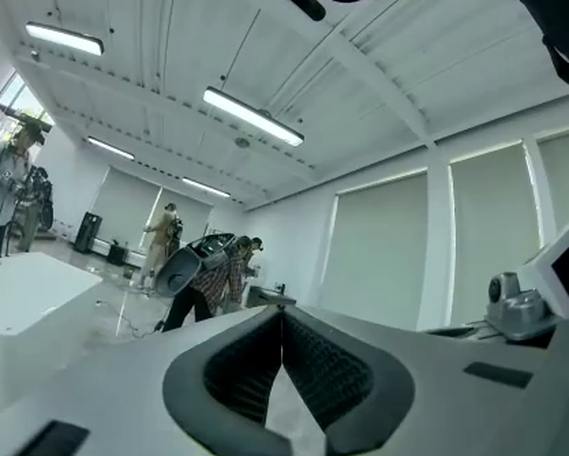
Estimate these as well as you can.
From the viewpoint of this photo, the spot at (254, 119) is 2.0 meters away.
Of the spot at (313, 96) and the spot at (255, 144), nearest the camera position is the spot at (313, 96).
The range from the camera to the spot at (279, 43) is 1.4 meters.
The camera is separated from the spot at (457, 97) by 1.4 meters.
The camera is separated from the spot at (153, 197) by 4.5 meters.
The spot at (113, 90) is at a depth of 1.9 meters.
